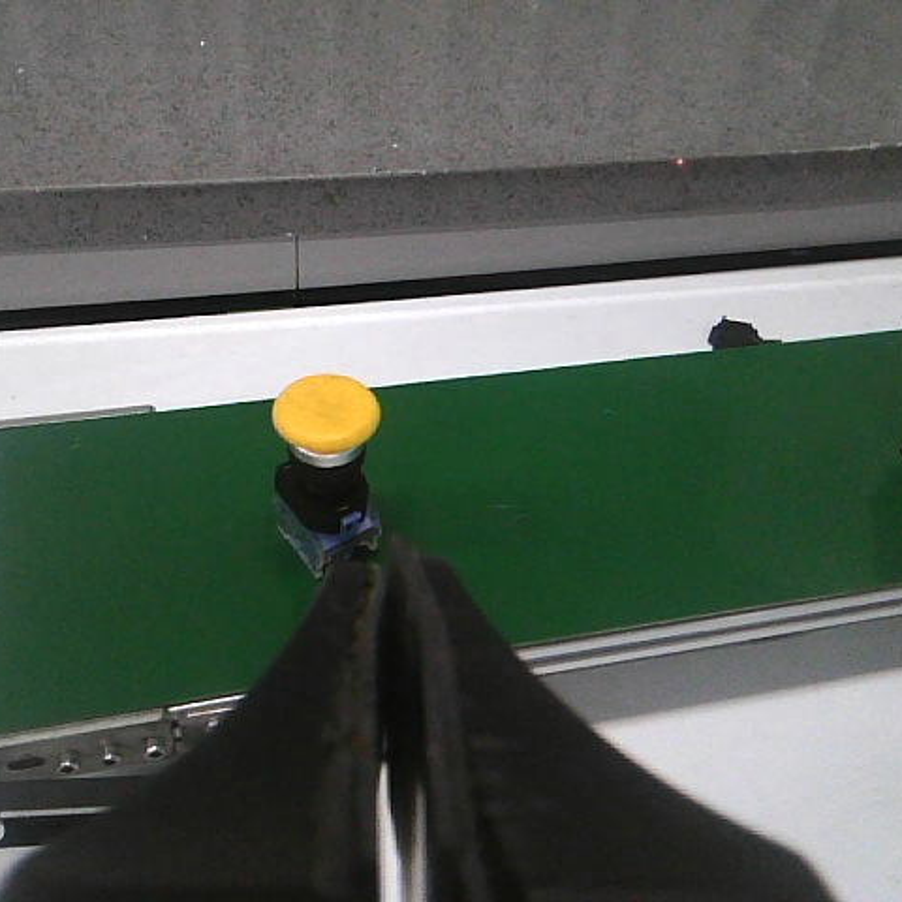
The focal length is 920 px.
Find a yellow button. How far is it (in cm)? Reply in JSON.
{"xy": [326, 414], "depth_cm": 31.0}
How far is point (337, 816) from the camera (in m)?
0.063
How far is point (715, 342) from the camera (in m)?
0.571
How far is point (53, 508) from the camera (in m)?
0.378
